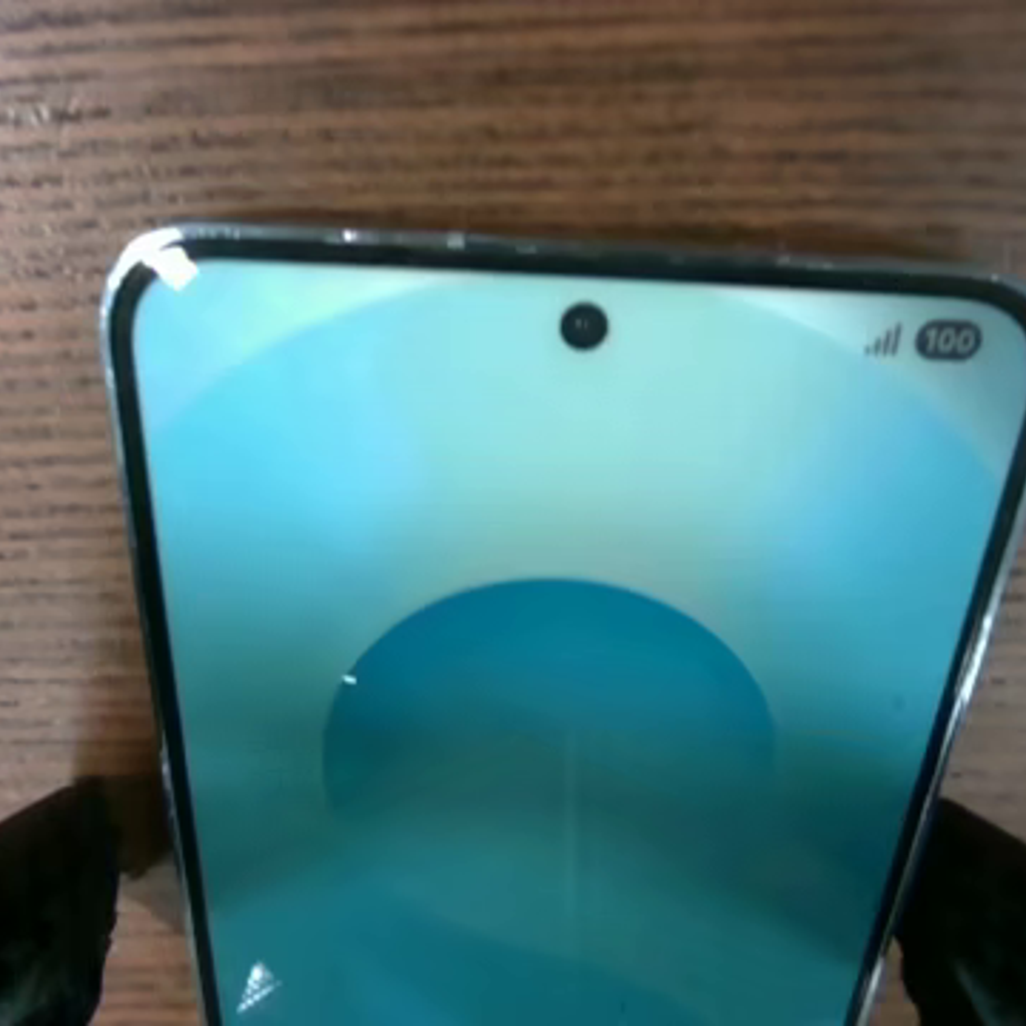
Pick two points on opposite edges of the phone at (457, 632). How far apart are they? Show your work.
True size ≈ 7.1 cm
Edge pixels: (142, 620), (982, 654)
Apparent size = √((982 - 142)² + (654 - 620)²) = 841 px
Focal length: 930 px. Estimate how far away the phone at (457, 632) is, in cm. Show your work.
Distance = focal length × true size / apparent size = 930 × 7.1 / 841 = 7.9 cm
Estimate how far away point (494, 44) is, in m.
0.068
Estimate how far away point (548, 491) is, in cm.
7.2
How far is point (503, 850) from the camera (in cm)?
8.6
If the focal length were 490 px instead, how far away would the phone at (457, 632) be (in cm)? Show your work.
Distance = focal length × true size / apparent size = 490 × 7.1 / 841 = 4.1 cm
